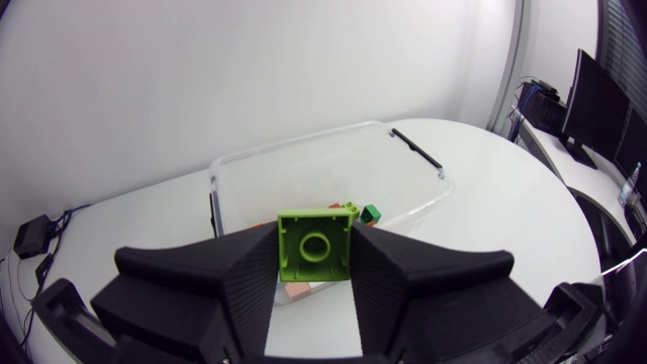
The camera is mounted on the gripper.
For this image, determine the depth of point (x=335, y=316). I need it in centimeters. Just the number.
28.5
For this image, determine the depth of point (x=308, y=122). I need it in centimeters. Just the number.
63.3
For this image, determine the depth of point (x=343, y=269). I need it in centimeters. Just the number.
9.6
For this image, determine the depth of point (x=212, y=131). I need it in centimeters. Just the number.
52.4
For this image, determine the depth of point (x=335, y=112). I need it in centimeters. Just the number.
65.2
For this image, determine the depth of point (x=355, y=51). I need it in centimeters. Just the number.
55.7
